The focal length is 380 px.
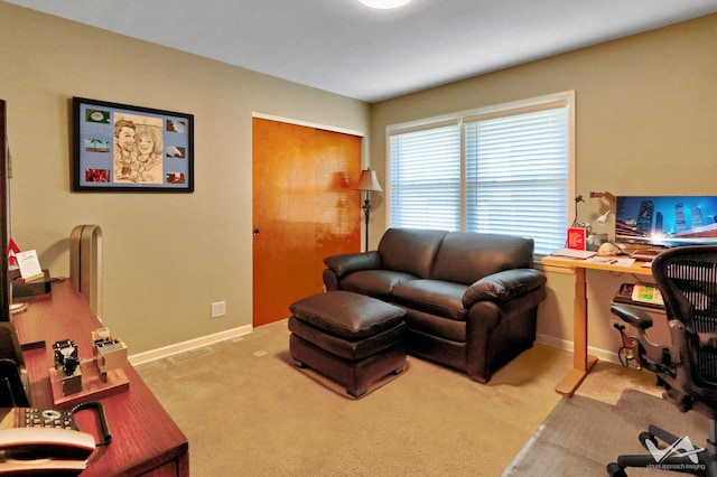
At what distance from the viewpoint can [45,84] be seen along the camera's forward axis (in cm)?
241

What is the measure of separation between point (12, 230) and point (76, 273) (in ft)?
1.97

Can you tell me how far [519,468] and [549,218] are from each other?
7.06ft

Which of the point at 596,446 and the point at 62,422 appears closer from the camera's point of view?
the point at 62,422

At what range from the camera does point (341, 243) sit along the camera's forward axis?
4.41m

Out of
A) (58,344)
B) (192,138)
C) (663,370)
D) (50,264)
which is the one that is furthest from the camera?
(192,138)

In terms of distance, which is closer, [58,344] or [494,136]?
[58,344]

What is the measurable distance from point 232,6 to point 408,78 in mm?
1831

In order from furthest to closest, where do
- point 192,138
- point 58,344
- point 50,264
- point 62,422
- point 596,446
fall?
point 192,138 > point 50,264 > point 596,446 > point 58,344 > point 62,422

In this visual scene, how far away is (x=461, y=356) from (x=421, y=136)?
2.45 metres

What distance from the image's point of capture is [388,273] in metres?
3.49

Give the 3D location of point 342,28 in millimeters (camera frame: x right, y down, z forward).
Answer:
(-111, -1435, 2580)

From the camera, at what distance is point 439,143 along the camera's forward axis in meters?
3.97

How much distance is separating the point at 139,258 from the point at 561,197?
340 centimetres

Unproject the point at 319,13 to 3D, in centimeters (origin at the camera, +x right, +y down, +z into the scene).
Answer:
(-24, -142, 239)

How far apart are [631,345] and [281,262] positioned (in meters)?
2.91

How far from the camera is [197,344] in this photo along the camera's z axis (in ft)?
10.4

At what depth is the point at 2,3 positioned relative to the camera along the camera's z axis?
2.24m

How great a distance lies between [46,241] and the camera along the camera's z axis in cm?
245

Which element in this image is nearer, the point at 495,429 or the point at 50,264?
the point at 495,429

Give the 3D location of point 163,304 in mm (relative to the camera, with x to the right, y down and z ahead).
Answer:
(-1543, 517, 2980)

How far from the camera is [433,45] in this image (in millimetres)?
2842

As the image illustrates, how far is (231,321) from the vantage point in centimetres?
340
